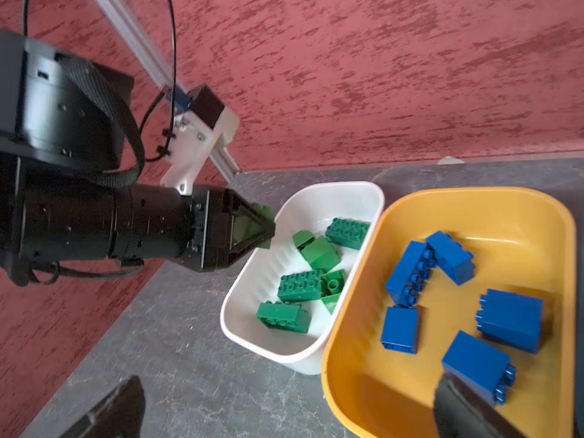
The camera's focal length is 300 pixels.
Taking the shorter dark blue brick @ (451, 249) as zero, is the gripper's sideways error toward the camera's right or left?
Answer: left
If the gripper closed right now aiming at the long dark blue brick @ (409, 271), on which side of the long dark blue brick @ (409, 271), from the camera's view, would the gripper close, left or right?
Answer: left
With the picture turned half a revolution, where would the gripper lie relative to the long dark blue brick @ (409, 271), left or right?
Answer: right
